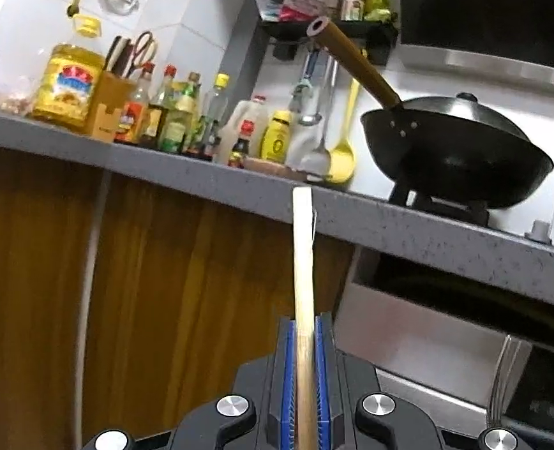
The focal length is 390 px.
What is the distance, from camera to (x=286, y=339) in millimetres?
105

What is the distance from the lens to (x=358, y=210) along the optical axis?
0.365 meters

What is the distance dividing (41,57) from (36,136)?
0.599m

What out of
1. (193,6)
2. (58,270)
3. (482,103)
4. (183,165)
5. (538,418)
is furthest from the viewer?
(193,6)

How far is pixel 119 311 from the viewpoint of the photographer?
60.8 centimetres

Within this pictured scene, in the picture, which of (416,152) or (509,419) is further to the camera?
(416,152)

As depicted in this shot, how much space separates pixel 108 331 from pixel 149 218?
22.2 cm

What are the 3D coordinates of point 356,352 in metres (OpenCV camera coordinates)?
(0.080, 0.130, 0.381)

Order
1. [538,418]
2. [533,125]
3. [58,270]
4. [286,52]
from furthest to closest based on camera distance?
[286,52]
[533,125]
[58,270]
[538,418]

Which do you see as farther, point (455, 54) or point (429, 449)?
point (455, 54)

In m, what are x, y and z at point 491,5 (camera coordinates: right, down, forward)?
(0.470, -0.501, 0.688)

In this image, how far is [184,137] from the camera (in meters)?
1.036

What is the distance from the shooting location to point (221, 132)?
1064mm

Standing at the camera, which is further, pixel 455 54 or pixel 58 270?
pixel 455 54

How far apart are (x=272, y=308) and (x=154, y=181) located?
249 mm

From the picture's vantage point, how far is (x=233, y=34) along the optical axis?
3.849 feet

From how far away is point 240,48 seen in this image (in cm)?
115.6

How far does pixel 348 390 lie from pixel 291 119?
40.95 inches

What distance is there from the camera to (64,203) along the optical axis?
1.961 ft

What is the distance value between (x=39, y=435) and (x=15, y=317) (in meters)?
0.278

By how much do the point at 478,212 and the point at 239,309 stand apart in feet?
1.256

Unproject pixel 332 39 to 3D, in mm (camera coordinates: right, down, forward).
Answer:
(61, -213, 412)

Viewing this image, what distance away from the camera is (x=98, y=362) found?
25.22 inches
